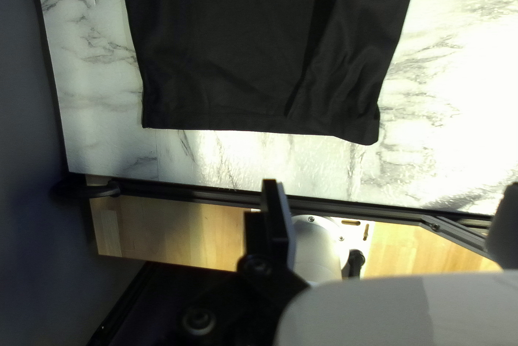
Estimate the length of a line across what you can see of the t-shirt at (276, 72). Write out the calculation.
Actual size ~ 32.8 cm
Endpoints: (140, 72), (385, 72)
Apparent size = 385 - 140 = 245 px
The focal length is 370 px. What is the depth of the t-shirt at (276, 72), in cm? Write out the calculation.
Depth = focal length * actual size / apparent size = 370 * 32.8 / 245 = 49.5 cm
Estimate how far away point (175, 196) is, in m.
0.595
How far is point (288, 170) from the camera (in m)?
0.552
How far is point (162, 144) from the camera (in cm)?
57.5
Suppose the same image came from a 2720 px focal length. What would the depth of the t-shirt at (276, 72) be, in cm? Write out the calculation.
Depth = focal length * actual size / apparent size = 2720 * 32.8 / 245 = 364.1 cm
